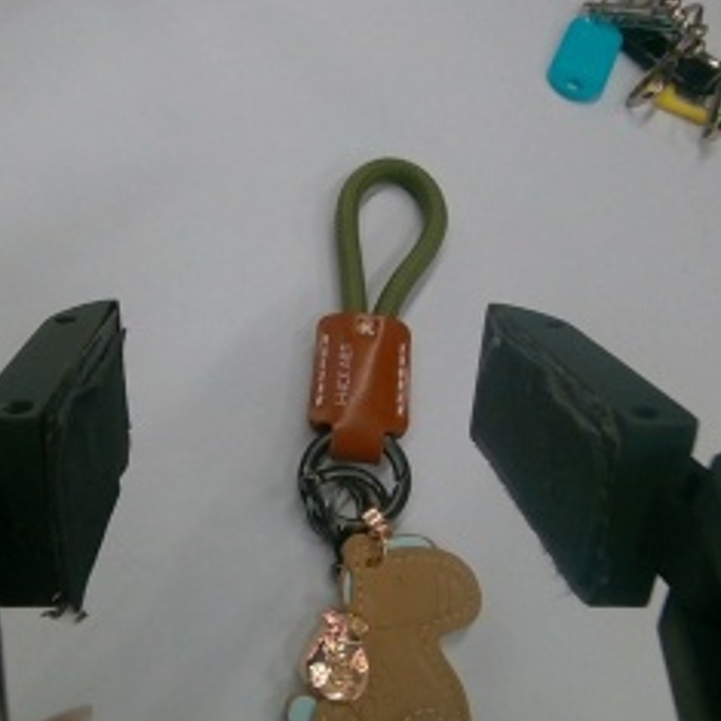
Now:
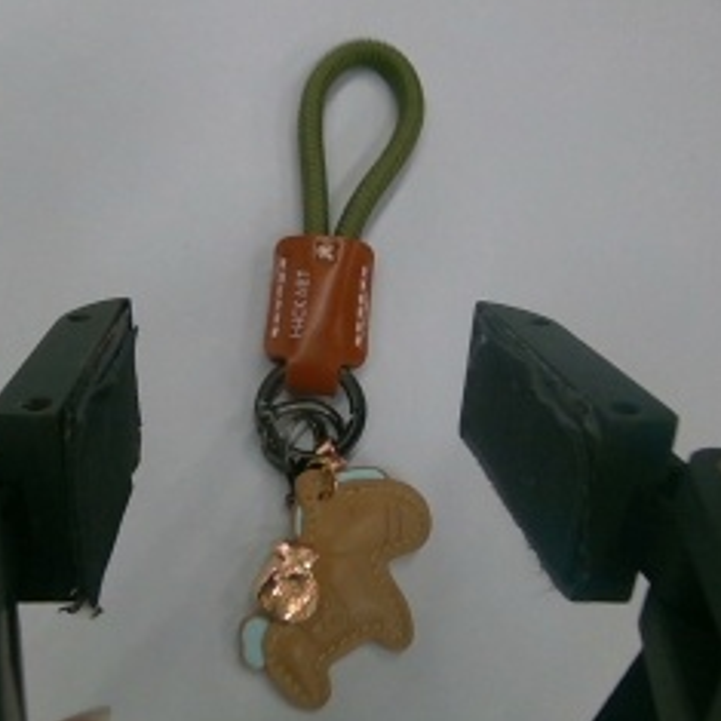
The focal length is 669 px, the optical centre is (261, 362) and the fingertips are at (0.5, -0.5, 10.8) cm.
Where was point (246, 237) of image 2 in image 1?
[289, 319]
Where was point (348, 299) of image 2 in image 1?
[389, 371]
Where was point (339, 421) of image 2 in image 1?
[382, 491]
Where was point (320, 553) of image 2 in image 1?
[369, 624]
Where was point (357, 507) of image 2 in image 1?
[405, 576]
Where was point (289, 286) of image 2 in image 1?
[332, 359]
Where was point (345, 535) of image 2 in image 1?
[394, 606]
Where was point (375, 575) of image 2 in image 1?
[426, 652]
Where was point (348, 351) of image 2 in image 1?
[391, 420]
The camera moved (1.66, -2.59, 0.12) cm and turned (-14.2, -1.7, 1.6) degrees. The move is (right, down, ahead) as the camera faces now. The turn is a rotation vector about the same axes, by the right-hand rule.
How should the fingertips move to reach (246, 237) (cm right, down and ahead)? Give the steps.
Match in image 1: (289, 319)
Lens distortion: small
Corrected for the turn = (289, 319) rotated by (14.2, 1.7, -1.6) degrees = (307, 145)
Shift in y = 145 - 237 = -92 px
Pixels from centre = 145 - 362 = -217 px
Depth = (focal length · move down - pixels from centre · move ahead) / shift = (669 · (-2.59) - (-217) · 0.12) / (-92) = (-1732.71 - (-26.04)) / (-92) = -1706.67 / (-92) = 18.6 cm
Right of the camera = (x - centre x) · depth / focal length = (246 - 261) · 18.6 / 669 = -0.4 cm
Down from the camera = (y - centre y) · depth / focal length = (237 - 362) · 18.6 / 669 = -3.5 cm
From the fingertips = (right, down, depth) - fingertips = (-0.4, -3.5, 18.6) - (0.5, -0.5, 10.8) = (-0.9, -3.0, 7.8) cm
Between the fingers? no
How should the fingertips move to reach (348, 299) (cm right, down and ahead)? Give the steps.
Match in image 1: (389, 371)
Lens distortion: small
Corrected for the turn = (389, 371) rotated by (14.2, 1.7, -1.6) degrees = (412, 198)
Shift in y = 198 - 299 = -101 px
Pixels from centre = 198 - 362 = -164 px
Depth = (focal length · move down - pixels from centre · move ahead) / shift = (669 · (-2.59) - (-164) · 0.12) / (-101) = (-1732.71 - (-19.68)) / (-101) = -1713.03 / (-101) = 17.0 cm
Right of the camera = (x - centre x) · depth / focal length = (348 - 261) · 17.0 / 669 = 2.2 cm
Down from the camera = (y - centre y) · depth / focal length = (299 - 362) · 17.0 / 669 = -1.6 cm
From the fingertips = (right, down, depth) - fingertips = (2.2, -1.6, 17.0) - (0.5, -0.5, 10.8) = (1.7, -1.1, 6.2) cm
Between the fingers? no
